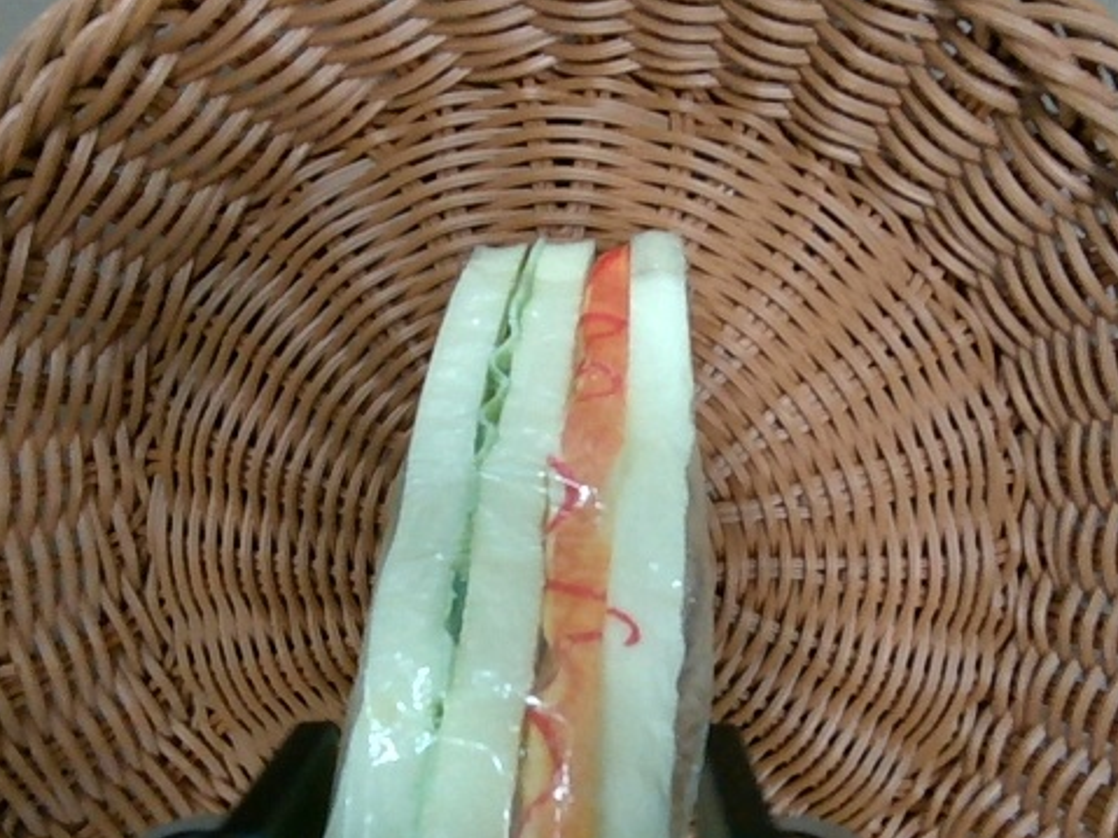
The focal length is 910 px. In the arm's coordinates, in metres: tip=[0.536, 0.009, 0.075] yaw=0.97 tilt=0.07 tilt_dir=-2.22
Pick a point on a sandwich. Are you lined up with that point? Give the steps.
Sandwich: pixel (533, 671)
Where the gripper would land: (522, 759)
Error right in the picture ≈ 0.006 m
Error up in the picture ≈ 0.027 m
Picture right, in the arm's axes = (cos(yaw), sin(yaw)) = (cos(0.97), sin(0.97)) = (0.565, 0.825)
Picture up, in the arm's axes = (-sin(yaw), cos(yaw)) = (-0.825, 0.565)
Move = error right · picture right + error up · picture up = 0.006 · (0.565, 0.825) + 0.027 · (-0.825, 0.565) = (-0.019, 0.020) m
Goal = tip + move = (0.536, 0.009) + (-0.019, 0.020) = (0.517, 0.029) m
Distance to move = √((-0.019)² + 0.020²) = 0.028 m
Lined up (within 0.02 m)? 0.028 ≥ 0.02, so no
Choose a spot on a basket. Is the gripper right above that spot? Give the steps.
Basket: pixel (958, 365)
Where the gripper would land: (522, 759)
Error right in the picture ≈ 0.093 m
Error up in the picture ≈ 0.067 m
Picture right, in the arm's axes = (cos(yaw), sin(yaw)) = (cos(0.97), sin(0.97)) = (0.565, 0.825)
Picture up, in the arm's axes = (-sin(yaw), cos(yaw)) = (-0.825, 0.565)
Move = error right · picture right + error up · picture up = 0.093 · (0.565, 0.825) + 0.067 · (-0.825, 0.565) = (-0.003, 0.115) m
Goal = tip + move = (0.536, 0.009) + (-0.003, 0.115) = (0.533, 0.124) m
Distance to move = √((-0.003)² + 0.115²) = 0.115 m
Lined up (within 0.02 m)? 0.115 ≥ 0.02, so no
